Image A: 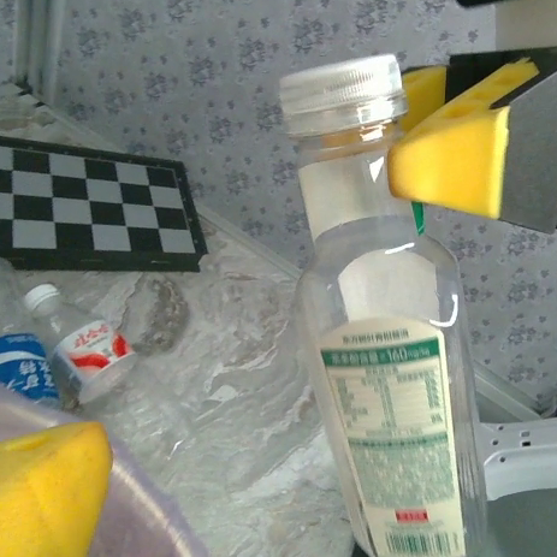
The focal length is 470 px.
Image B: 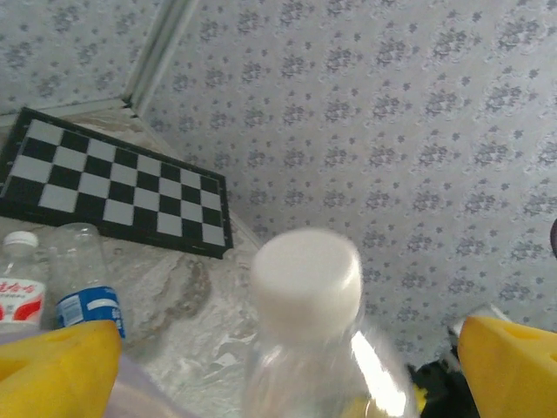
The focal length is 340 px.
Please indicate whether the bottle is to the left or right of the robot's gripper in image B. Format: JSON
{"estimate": "left"}
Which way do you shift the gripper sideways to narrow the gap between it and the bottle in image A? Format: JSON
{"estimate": "right"}
